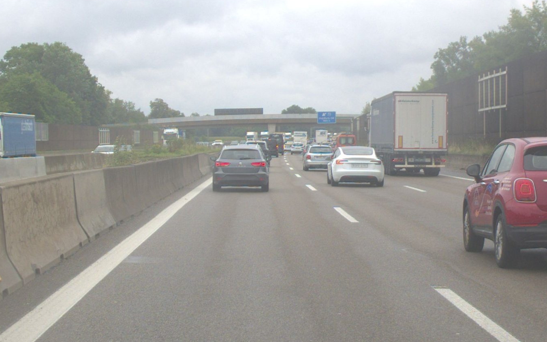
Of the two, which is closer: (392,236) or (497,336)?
(497,336)

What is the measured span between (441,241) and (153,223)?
221 inches

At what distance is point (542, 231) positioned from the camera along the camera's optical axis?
14.8 metres

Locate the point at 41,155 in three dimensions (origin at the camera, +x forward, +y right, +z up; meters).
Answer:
(50.00, -8.35, 0.55)

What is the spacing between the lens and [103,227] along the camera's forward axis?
20478 mm

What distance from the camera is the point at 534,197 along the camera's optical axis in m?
15.2

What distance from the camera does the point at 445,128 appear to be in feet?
209

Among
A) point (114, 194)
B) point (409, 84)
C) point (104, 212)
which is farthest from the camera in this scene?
point (409, 84)

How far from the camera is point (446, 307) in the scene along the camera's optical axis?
12474 millimetres

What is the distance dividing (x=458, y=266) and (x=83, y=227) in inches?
206

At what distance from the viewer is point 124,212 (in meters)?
23.7

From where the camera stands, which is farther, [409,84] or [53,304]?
[409,84]

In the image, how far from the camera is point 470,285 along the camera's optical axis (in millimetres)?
14439

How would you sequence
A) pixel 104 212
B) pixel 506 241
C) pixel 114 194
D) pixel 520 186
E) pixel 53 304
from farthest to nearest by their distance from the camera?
pixel 114 194 → pixel 104 212 → pixel 506 241 → pixel 520 186 → pixel 53 304

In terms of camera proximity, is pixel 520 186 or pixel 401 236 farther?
pixel 401 236

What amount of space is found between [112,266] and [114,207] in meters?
6.95

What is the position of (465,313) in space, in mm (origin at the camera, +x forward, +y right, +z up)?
(12075, 1668, -1232)

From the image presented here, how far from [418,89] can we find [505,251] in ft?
152

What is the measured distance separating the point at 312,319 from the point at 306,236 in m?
9.89

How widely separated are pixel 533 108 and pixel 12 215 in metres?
65.8

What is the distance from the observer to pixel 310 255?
1789cm

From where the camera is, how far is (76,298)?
42.1ft

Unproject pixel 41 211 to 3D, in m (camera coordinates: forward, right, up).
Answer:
(15.69, -2.62, -0.45)
